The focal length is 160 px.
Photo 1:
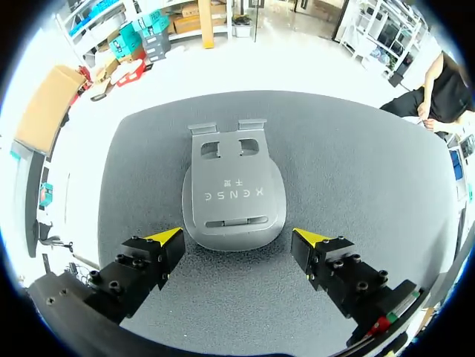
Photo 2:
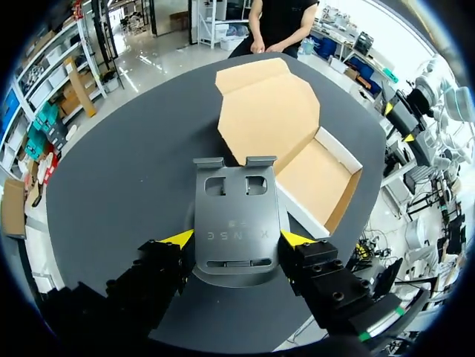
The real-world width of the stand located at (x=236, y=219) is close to 5.6 centimetres.
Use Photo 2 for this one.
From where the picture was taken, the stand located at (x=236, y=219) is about 9.4 centimetres away.
